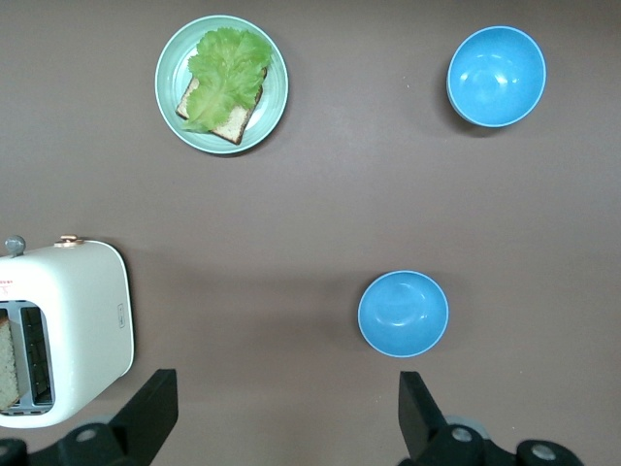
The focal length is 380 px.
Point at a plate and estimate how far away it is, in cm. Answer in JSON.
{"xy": [173, 77], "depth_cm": 57.6}
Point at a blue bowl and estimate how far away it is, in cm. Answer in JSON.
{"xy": [497, 68], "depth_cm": 55.8}
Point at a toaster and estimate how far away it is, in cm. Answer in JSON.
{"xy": [65, 308], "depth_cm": 46.8}
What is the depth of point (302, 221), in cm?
60.1
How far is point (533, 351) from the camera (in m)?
0.612
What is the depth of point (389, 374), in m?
0.626
